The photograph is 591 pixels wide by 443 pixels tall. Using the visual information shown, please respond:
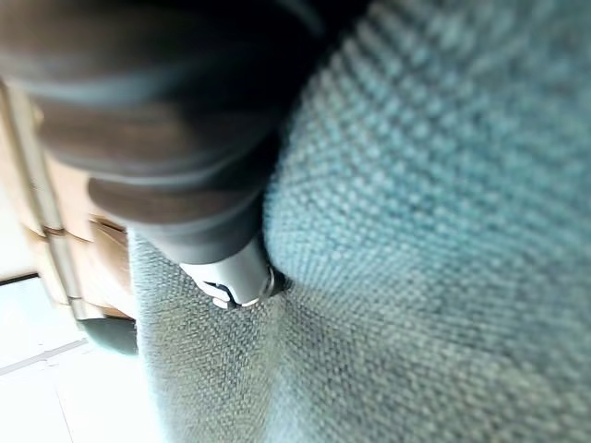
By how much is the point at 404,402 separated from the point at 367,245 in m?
0.04

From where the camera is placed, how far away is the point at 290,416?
9.6 cm

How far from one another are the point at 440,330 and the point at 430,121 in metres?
0.04

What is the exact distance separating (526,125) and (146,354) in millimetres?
135

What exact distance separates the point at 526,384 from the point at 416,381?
0.072 feet

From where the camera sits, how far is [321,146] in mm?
62

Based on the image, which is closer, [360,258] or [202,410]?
[360,258]

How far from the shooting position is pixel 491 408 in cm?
5.7

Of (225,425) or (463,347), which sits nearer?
(463,347)

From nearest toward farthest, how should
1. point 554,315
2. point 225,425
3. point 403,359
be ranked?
point 554,315
point 403,359
point 225,425

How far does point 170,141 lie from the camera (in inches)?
2.15

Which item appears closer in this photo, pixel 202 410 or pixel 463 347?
pixel 463 347

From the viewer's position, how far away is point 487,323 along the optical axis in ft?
0.20

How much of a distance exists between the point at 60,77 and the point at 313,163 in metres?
0.05

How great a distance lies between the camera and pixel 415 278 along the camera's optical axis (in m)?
0.07

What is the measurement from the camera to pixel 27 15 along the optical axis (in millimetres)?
41

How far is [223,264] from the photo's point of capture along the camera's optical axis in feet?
0.27

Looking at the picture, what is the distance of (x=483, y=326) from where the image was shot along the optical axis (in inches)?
2.36

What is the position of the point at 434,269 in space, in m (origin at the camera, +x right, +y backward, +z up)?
(0.032, -0.063, -0.007)

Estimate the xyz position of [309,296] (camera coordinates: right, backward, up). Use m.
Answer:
(0.008, -0.088, -0.018)

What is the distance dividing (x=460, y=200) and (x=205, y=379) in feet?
0.34

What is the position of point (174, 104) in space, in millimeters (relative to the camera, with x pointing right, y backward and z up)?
(-19, -51, 23)

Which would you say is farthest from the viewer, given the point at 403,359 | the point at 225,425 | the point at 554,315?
the point at 225,425
